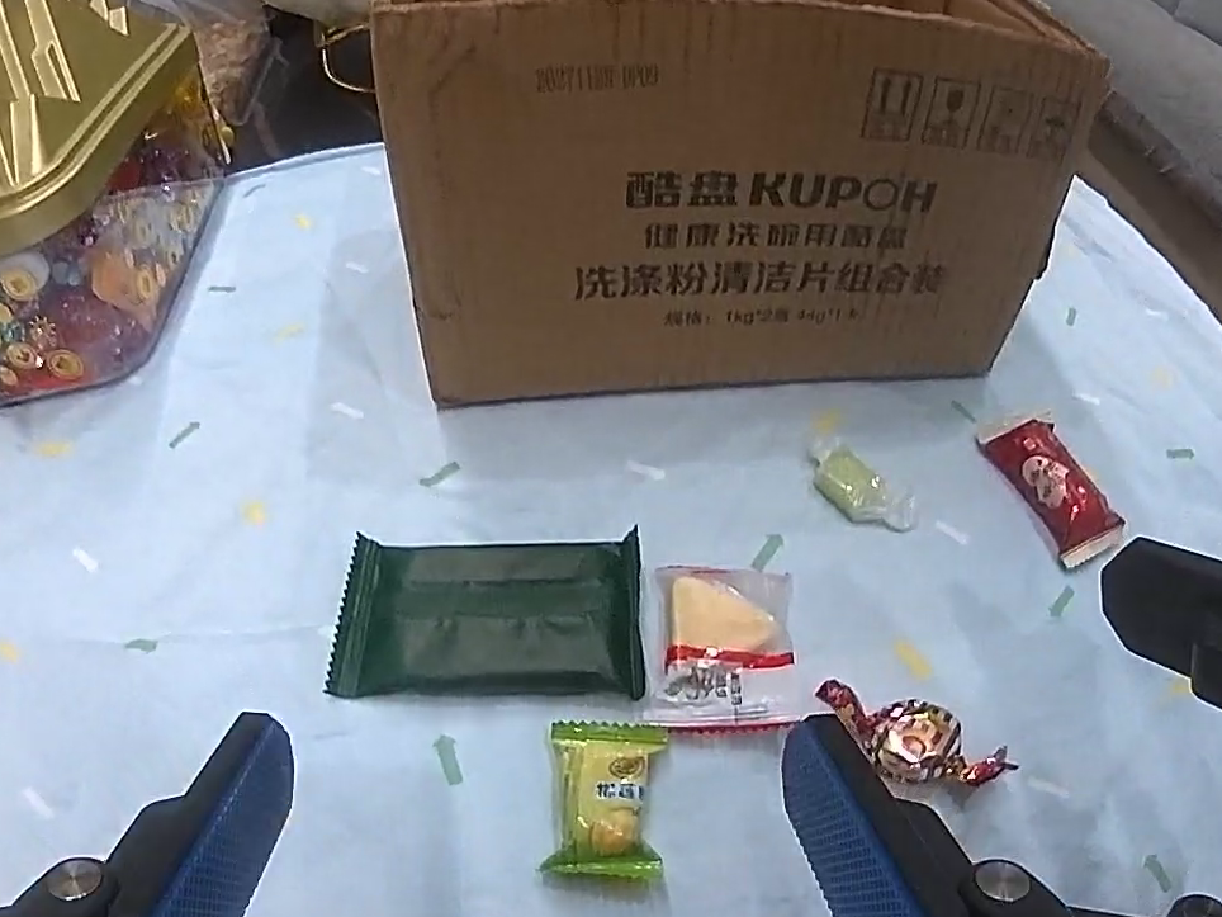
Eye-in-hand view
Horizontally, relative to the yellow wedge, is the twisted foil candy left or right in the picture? right
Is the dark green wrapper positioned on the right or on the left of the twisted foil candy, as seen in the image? left
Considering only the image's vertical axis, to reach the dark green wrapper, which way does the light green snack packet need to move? up
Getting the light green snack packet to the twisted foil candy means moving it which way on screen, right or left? right
